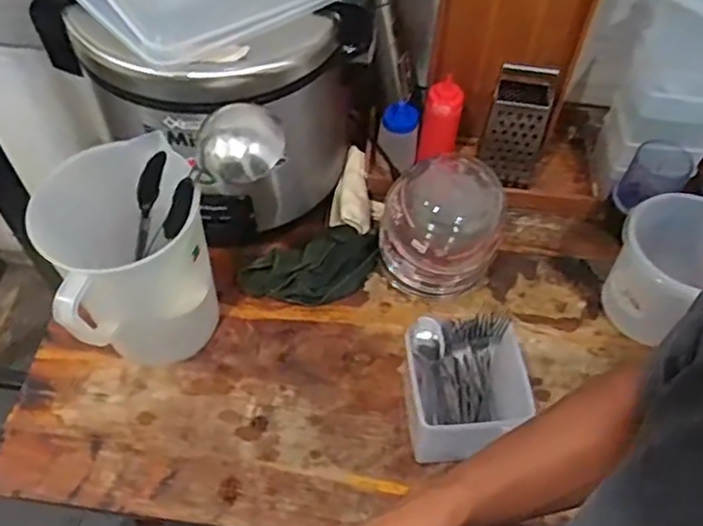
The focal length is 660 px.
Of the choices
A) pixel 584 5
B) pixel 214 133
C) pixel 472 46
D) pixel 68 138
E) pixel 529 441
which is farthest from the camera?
pixel 68 138

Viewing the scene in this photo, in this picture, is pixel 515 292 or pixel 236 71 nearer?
pixel 236 71

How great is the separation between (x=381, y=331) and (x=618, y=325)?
357 mm

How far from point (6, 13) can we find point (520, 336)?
1067 millimetres

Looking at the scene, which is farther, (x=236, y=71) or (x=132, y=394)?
(x=132, y=394)

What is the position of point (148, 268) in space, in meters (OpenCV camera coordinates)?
(-0.253, 0.007, 0.819)

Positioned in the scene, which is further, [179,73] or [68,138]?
[68,138]

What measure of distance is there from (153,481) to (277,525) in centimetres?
17.1

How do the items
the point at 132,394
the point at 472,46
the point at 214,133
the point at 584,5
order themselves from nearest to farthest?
the point at 214,133 < the point at 132,394 < the point at 584,5 < the point at 472,46

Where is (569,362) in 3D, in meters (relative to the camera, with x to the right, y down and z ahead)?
(0.323, 0.147, 0.973)

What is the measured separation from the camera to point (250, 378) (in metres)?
0.935

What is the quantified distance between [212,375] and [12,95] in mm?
800

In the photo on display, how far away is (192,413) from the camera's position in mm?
907

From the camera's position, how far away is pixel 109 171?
0.852m

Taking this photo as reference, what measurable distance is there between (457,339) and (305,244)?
1.168 feet

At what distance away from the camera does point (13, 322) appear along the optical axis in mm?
1813

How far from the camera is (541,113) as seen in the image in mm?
991

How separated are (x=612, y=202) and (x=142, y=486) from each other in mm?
826

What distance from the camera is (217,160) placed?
746 millimetres

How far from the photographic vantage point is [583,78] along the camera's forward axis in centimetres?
114.3

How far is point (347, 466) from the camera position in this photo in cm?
86.4

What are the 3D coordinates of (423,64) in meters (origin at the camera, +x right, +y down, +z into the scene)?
(0.128, -0.355, 1.179)

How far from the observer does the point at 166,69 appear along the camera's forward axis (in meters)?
0.779
